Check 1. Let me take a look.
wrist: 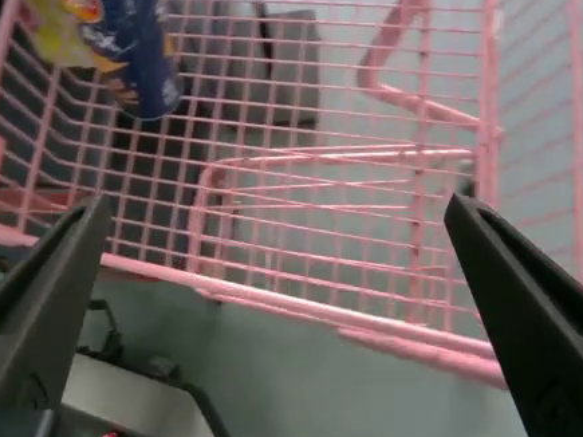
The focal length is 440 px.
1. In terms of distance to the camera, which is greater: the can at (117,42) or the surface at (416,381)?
surface at (416,381)
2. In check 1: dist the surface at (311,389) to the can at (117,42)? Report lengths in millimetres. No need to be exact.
804
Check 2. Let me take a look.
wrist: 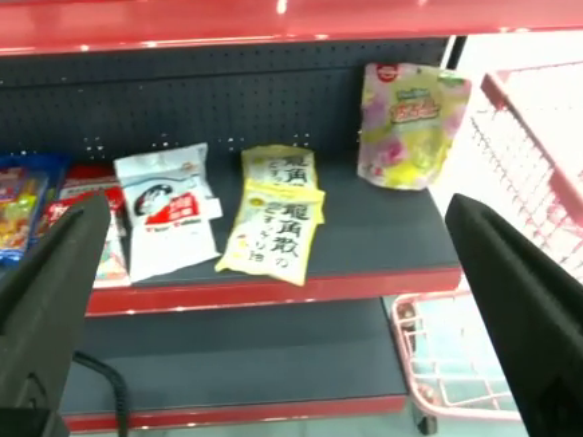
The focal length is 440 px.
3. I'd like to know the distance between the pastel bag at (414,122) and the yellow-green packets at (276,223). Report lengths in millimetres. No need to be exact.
282
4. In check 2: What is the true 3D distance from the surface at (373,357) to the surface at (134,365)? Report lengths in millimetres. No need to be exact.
535
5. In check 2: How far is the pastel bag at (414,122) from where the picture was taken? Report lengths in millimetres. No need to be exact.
755
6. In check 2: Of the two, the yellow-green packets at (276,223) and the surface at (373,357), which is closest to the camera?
yellow-green packets at (276,223)
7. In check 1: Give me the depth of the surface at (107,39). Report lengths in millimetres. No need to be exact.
294
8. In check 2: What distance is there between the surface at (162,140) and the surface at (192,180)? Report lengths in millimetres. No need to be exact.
137
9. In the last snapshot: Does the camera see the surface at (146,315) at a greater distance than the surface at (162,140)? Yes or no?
yes
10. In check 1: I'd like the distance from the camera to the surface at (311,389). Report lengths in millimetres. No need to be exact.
925
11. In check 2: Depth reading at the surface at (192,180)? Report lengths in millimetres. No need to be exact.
724
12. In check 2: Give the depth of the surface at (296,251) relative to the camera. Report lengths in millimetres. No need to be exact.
672
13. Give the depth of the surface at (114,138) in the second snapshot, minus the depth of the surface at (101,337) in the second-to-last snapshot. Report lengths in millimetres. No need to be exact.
-182
